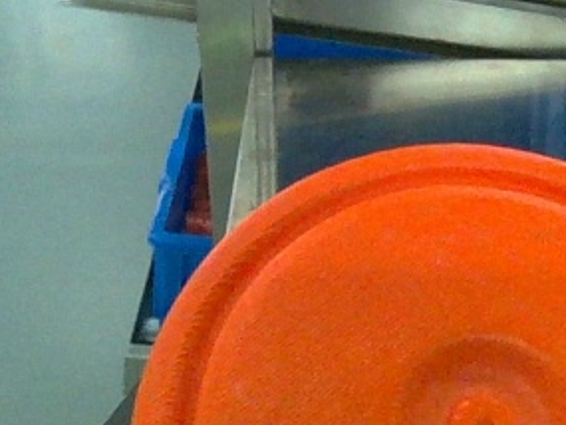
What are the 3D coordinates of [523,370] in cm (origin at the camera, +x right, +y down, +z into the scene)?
(2.0, 1.3, 6.8)

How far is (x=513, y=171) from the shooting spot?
68 millimetres

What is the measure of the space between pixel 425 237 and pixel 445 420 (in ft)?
0.051

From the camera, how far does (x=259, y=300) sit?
0.225 feet

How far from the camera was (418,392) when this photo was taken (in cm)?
6.9

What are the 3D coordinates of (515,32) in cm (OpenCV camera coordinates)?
(21.4, -16.7, 71.6)

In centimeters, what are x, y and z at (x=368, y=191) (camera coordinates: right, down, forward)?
(0.7, -0.2, 6.9)

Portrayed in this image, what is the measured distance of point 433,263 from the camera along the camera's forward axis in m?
0.068

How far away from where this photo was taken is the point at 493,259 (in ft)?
0.221

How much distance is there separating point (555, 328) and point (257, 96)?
0.593 metres

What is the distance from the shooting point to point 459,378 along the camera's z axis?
6.8 cm

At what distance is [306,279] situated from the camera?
68mm

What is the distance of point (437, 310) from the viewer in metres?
0.068

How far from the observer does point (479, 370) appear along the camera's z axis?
68mm
